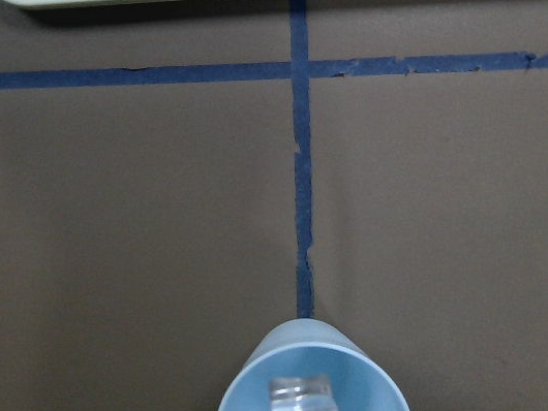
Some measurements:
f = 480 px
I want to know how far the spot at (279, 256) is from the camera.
About 26.9 cm.
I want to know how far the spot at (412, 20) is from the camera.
About 26.6 cm.
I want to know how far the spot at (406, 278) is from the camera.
About 26.7 cm.
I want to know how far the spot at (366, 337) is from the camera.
About 26.8 cm.
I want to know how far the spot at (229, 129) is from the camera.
About 27.0 cm.
